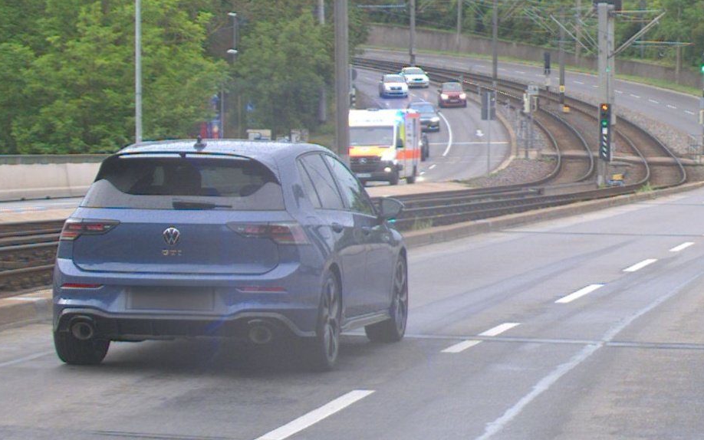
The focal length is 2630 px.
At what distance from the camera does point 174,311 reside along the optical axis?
15159 mm

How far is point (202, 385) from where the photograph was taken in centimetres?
1535

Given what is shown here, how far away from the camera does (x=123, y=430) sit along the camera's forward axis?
13.0 meters

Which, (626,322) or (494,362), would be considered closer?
(494,362)

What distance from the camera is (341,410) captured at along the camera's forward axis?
14173 mm

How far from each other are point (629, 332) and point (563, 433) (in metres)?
6.89

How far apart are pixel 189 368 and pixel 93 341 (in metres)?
1.09

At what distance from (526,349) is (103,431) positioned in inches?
232

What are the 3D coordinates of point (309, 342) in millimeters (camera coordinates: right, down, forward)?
(-250, 714, 15476)

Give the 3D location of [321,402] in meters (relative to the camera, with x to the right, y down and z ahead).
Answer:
(-0.17, 1.00, 14.56)

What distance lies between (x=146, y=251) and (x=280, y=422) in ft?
6.72

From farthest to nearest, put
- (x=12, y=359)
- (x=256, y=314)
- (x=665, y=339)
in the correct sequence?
1. (x=665, y=339)
2. (x=12, y=359)
3. (x=256, y=314)

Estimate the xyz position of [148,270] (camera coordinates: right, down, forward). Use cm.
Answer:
(-119, 29, 1539)

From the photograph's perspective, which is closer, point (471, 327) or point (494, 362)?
point (494, 362)

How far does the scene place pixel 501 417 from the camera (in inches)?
556

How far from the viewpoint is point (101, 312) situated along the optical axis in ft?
50.5

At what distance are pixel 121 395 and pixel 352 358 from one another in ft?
9.59

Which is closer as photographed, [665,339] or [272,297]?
[272,297]

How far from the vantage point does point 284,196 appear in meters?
15.5

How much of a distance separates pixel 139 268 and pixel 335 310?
134cm

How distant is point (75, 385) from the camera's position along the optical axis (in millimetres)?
15280

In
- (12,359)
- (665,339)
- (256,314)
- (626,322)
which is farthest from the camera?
(626,322)

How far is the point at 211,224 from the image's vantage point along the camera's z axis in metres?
15.3
